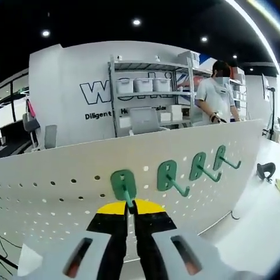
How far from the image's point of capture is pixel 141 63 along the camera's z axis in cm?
185.9

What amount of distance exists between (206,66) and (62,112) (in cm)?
386.8

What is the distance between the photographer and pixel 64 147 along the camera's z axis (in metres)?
0.097

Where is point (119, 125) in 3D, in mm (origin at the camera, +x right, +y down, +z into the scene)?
(-345, -258, 2103)

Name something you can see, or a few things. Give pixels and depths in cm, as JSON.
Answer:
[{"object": "person", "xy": [217, 93], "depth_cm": 120.1}, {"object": "white pegboard mounting plate", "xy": [54, 181], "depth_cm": 10.2}]

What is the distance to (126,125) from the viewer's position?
215.4 centimetres

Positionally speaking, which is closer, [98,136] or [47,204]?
[47,204]

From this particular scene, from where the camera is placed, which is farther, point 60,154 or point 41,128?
point 41,128

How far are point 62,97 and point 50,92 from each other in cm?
27.4

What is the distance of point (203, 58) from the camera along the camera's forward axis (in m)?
2.663

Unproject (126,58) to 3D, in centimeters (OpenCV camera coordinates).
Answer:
(-23.2, -170.6, 217.1)

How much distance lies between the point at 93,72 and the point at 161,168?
252.6 centimetres

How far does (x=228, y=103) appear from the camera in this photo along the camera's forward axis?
3.987 ft

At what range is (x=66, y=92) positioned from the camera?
195.9 centimetres

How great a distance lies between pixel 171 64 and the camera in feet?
6.479

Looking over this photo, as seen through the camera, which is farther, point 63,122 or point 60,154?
point 63,122

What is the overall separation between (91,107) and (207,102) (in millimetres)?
2026

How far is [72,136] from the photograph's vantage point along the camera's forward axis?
2.234m
